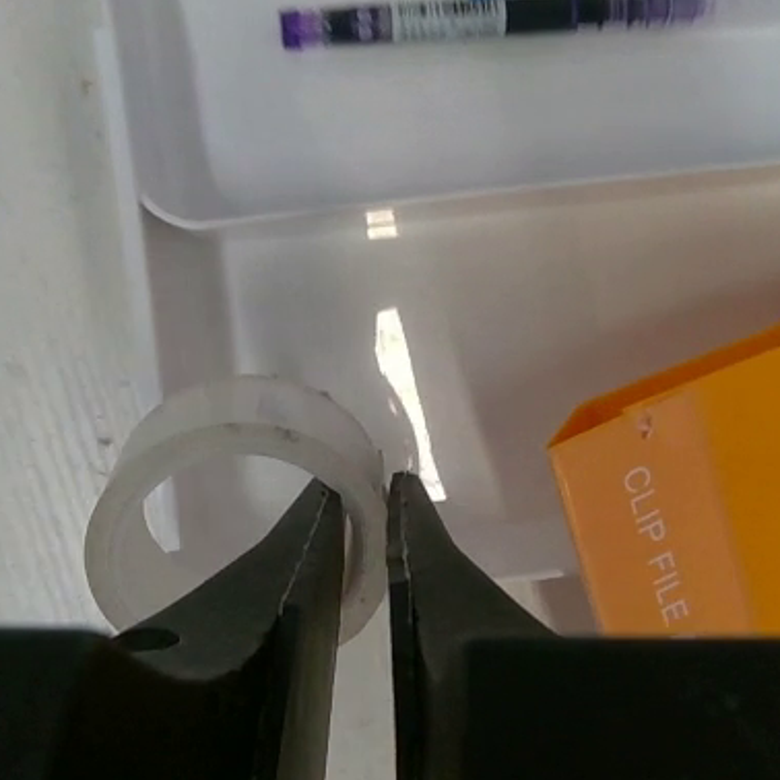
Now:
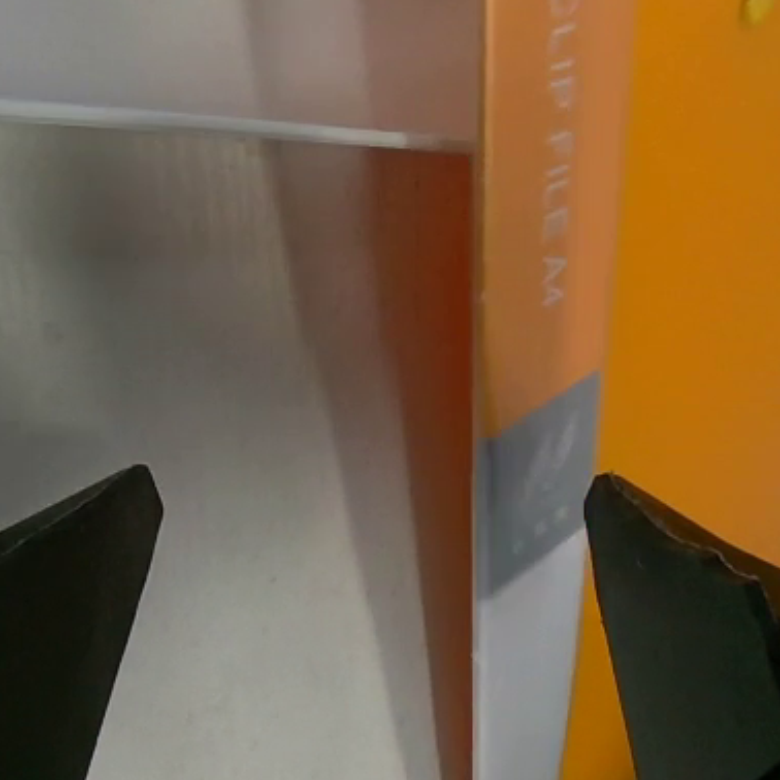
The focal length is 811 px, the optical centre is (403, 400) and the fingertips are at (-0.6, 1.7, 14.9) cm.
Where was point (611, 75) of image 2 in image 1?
[706, 512]
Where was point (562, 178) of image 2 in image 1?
[671, 582]
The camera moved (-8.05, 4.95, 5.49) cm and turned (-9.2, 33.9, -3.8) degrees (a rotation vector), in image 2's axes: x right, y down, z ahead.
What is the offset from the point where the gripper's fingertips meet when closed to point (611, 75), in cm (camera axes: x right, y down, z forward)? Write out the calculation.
Match in image 1: (706, 512)
Lens distortion: small
With the camera's turn undone = (706, 512) rotated by (9.2, -33.9, 3.8) degrees = (205, 379)
Disparity in x = 205 − 611 = -406 px
Pixels from centre = 205 − 403 = -198 px
Depth = (focal length × move right − pixels from centre × move ahead) / disparity = (811 × (-8.05) − (-198) × 5.49) / (-406) = (-6528.55 − (-1087.02)) / (-406) = -5441.53 / (-406) = 13.4 cm
Right of the camera = (x − centre x) × depth / focal length = (611 − 403) × 13.4 / 811 = 3.4 cm
Down from the camera = (y − centre y) × depth / focal length = (75 − 400) × 13.4 / 811 = -5.4 cm
Offset = (right, down, depth) − fingertips = (3.4, -5.4, 13.4) − (-0.6, 1.7, 14.9) = (4.0, -7.1, -1.5) cm
Between the fingers? no
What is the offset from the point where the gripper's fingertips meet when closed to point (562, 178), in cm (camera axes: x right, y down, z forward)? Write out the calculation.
Match in image 1: (671, 582)
Lens distortion: small
With the camera's turn undone = (671, 582) rotated by (9.2, -33.9, 3.8) degrees = (167, 445)
Disparity in x = 167 − 562 = -395 px
Pixels from centre = 167 − 403 = -236 px
Depth = (focal length × move right − pixels from centre × move ahead) / disparity = (811 × (-8.05) − (-236) × 5.49) / (-395) = (-6528.55 − (-1295.64)) / (-395) = -5232.91 / (-395) = 13.2 cm
Right of the camera = (x − centre x) × depth / focal length = (562 − 403) × 13.2 / 811 = 2.6 cm
Down from the camera = (y − centre y) × depth / focal length = (178 − 400) × 13.2 / 811 = -3.6 cm
Offset = (right, down, depth) − fingertips = (2.6, -3.6, 13.2) − (-0.6, 1.7, 14.9) = (3.2, -5.3, -1.7) cm
Between the fingers? no
